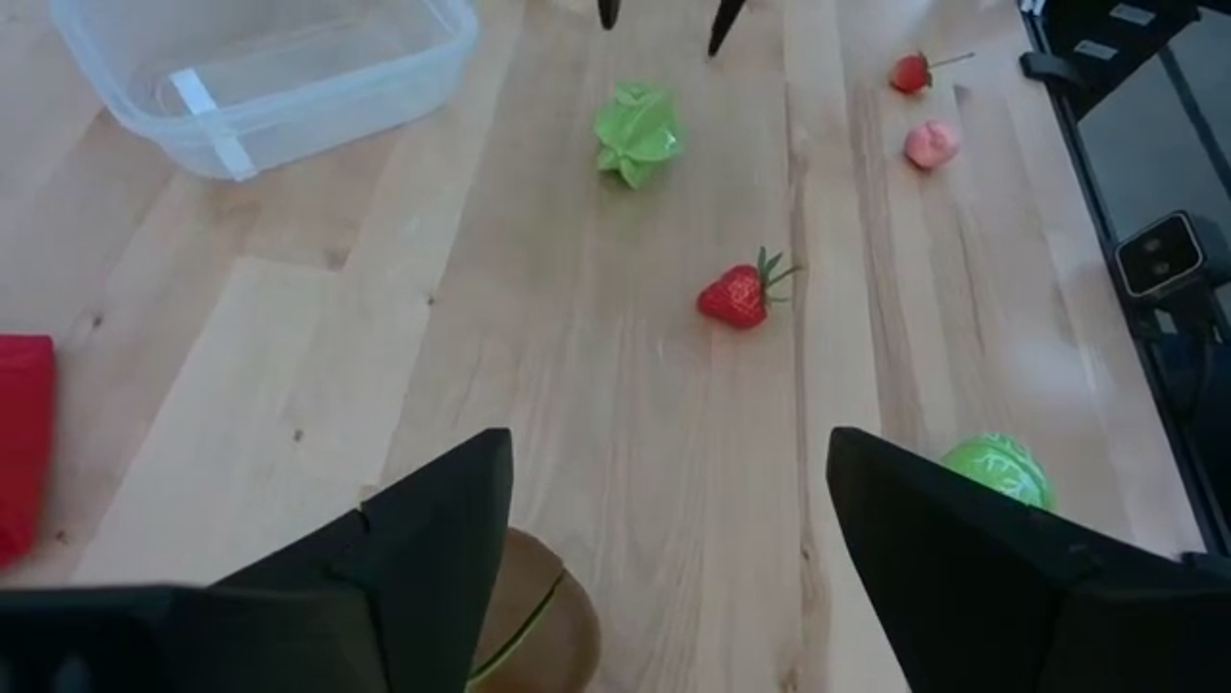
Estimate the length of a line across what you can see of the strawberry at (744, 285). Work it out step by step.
Actual size ~ 2.7 cm
Endpoints: (730, 270), (767, 310)
Size in pixels = sqrt((767 - 730)**2 + (310 - 270)**2) = 54 px
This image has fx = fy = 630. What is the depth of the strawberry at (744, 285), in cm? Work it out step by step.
Distance = focal length * actual size / size in pixels = 630 * 2.7 / 54 = 31.5 cm
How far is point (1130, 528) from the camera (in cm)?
32.3
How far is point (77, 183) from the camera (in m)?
0.29
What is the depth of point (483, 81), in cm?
38.1
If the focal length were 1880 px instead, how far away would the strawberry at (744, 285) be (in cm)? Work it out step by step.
Distance = focal length * actual size / size in pixels = 1880 * 2.7 / 54 = 94.0 cm
